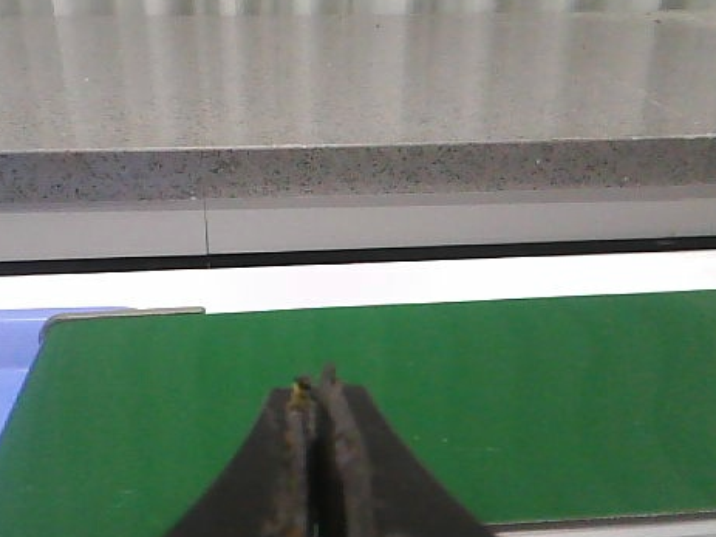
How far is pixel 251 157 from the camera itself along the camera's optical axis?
521 mm

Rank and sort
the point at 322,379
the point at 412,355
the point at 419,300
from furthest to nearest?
the point at 419,300 > the point at 412,355 > the point at 322,379

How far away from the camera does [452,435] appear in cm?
30.1

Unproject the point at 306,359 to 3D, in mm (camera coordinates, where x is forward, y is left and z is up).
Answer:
(341, 23, -41)

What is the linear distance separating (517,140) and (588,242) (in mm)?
108

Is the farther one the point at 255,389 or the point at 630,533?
the point at 255,389

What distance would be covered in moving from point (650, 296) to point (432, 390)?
0.149 meters

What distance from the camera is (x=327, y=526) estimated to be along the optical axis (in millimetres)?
100

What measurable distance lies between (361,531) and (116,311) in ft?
1.036

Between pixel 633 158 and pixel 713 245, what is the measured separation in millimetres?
112

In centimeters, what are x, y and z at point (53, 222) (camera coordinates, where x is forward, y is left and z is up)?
(52.5, 21.4, 3.3)

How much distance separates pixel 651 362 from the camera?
353 millimetres

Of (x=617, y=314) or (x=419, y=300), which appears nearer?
(x=617, y=314)

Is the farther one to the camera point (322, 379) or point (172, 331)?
point (172, 331)

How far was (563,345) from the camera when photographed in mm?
362

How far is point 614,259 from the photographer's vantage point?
22.52 inches

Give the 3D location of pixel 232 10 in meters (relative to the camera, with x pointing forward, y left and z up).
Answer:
(0.999, 0.165, 0.340)

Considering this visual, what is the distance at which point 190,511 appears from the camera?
0.247 feet

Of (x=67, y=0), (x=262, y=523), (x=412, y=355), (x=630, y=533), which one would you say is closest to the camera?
(x=262, y=523)

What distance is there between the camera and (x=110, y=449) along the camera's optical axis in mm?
283

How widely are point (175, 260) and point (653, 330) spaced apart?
0.332 metres

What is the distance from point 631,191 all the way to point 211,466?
412mm

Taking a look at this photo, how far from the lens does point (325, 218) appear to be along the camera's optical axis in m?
0.553
